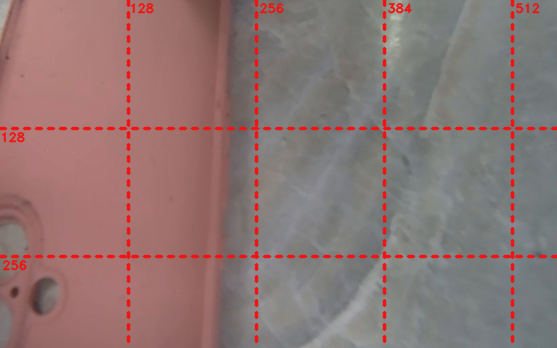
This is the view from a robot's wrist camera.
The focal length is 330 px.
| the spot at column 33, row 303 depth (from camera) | 7.7 centimeters. |
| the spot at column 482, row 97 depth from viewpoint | 8.3 centimeters. |
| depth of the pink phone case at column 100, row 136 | 8.4 centimeters. |
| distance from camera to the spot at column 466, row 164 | 8.0 centimeters. |
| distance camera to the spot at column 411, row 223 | 7.8 centimeters. |
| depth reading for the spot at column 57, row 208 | 8.1 centimeters. |
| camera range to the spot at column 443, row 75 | 8.4 centimeters. |
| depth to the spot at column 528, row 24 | 8.6 centimeters. |
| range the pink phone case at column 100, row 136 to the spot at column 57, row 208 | 2.1 centimeters. |
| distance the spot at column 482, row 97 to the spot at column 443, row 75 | 0.9 centimeters. |
